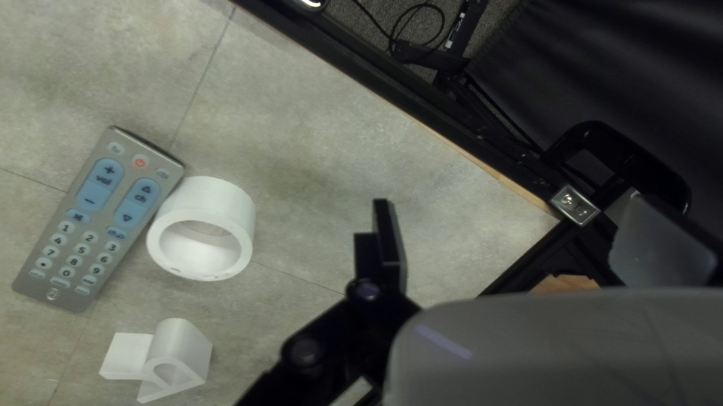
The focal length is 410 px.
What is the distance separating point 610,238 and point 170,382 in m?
0.37

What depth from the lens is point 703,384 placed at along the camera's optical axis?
64 mm

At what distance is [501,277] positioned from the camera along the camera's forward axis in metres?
0.37

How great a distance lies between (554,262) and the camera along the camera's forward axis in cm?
33.9

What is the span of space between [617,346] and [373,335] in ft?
0.17

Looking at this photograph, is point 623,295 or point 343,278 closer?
point 623,295

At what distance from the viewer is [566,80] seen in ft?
2.67

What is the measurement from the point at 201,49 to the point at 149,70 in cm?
3.3

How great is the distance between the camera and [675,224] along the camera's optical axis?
125 millimetres

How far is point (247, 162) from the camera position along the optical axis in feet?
0.90

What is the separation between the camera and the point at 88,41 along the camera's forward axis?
0.22 meters

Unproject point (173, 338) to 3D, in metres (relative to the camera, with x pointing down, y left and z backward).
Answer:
(0.111, 0.155, -0.339)

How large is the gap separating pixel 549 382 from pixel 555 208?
291mm

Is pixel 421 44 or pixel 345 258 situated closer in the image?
pixel 345 258

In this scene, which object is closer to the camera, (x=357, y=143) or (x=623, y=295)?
(x=623, y=295)

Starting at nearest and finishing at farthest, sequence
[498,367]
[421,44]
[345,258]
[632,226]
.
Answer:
[498,367], [632,226], [345,258], [421,44]

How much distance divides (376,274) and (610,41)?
0.85 m

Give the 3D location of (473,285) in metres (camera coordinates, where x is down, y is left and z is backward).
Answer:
(0.074, -0.107, -0.377)

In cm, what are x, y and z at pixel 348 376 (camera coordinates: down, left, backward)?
(4.4, 0.3, -10.3)

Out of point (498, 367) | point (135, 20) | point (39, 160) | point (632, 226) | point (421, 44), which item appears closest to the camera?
point (498, 367)

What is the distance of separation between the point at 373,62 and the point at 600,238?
22.1 cm

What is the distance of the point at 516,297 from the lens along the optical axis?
0.269ft

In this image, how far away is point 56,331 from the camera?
1.138ft
